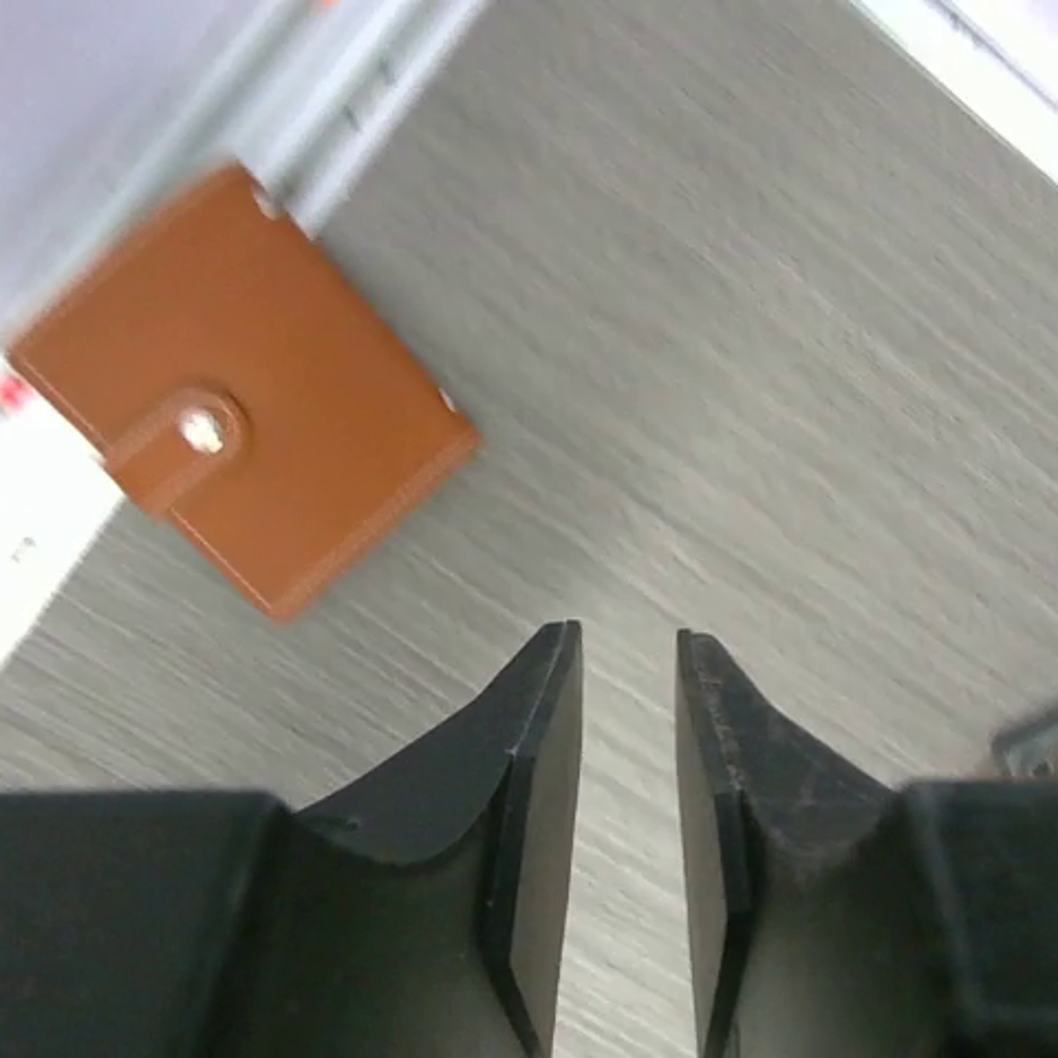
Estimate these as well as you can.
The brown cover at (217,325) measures 10.5 cm across.
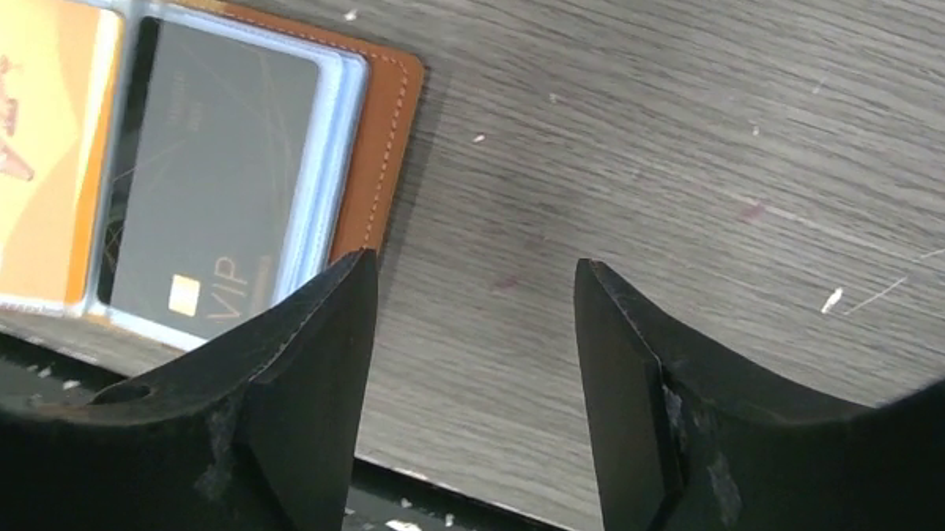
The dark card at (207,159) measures 5.2 cm across.
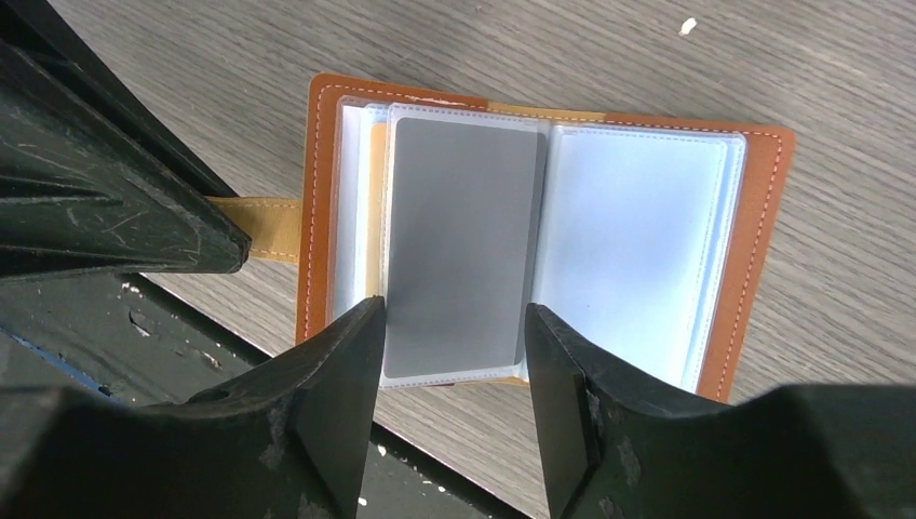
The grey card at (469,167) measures 5.0 cm across.
